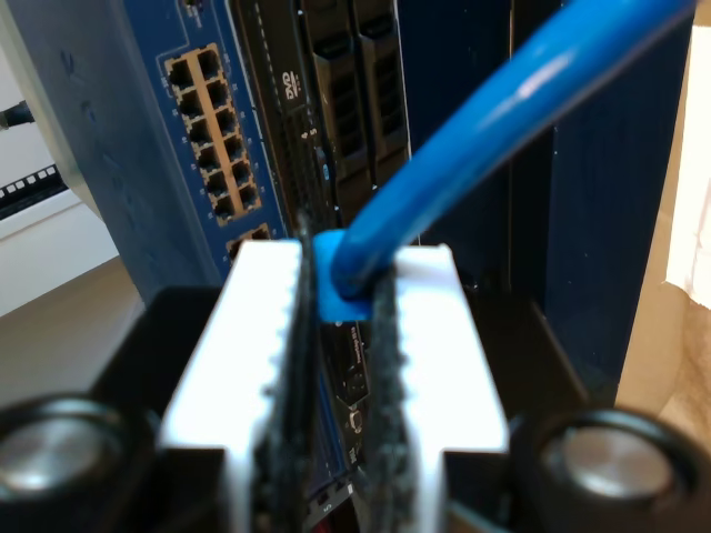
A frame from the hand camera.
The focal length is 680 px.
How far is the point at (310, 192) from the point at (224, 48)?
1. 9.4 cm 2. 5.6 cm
1
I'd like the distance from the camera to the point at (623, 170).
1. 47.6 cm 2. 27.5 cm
1
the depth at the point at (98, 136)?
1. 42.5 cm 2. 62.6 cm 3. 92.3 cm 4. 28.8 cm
1
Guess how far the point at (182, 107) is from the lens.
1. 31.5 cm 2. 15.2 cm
1
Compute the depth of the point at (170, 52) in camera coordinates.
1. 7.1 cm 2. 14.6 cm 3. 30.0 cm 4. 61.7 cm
3
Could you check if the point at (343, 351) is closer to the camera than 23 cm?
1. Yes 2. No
2
